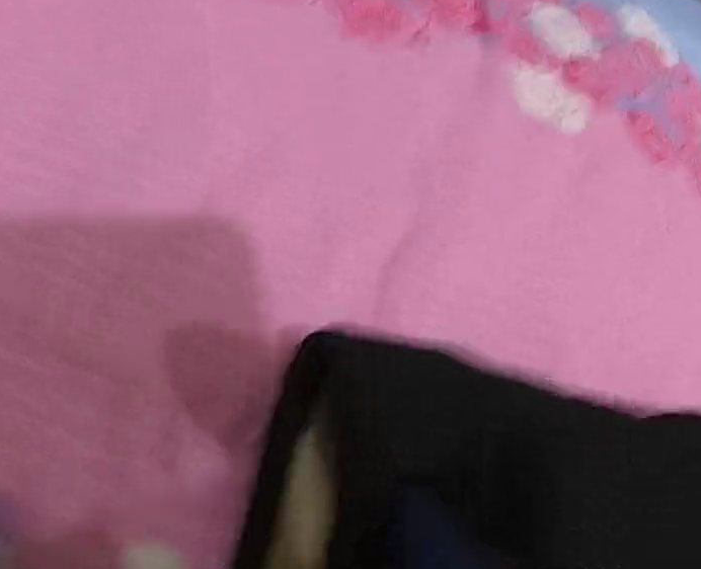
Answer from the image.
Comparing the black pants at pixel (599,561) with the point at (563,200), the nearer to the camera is the black pants at pixel (599,561).
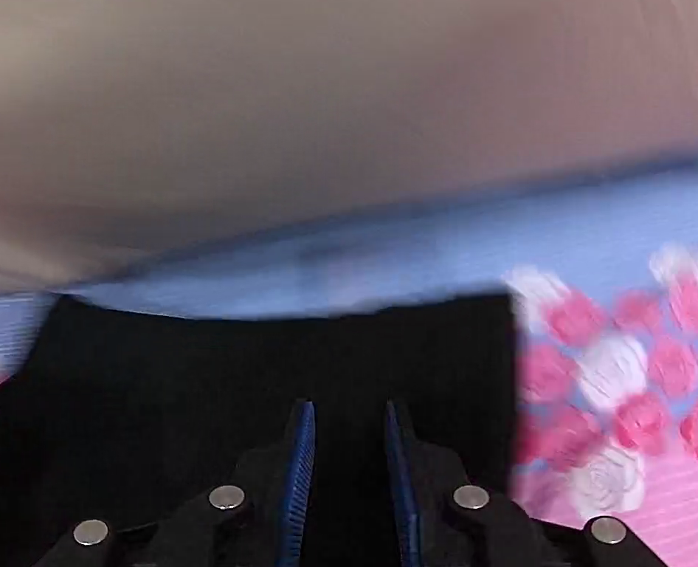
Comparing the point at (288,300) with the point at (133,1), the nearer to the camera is the point at (133,1).
